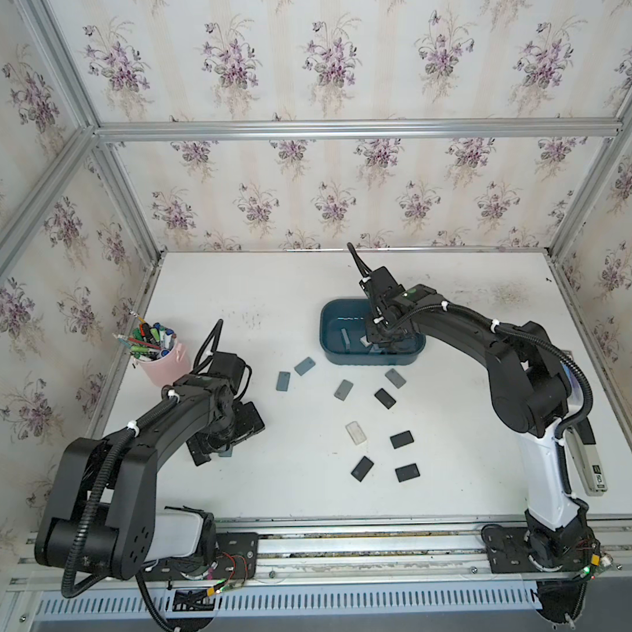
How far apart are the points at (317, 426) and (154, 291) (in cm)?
57.4
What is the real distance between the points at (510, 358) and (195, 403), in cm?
42.9
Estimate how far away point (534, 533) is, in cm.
66.9
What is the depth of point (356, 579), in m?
0.727
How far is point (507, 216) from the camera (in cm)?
118.6
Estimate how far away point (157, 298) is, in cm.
112.7
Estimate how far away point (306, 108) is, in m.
0.957
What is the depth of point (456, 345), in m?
0.647
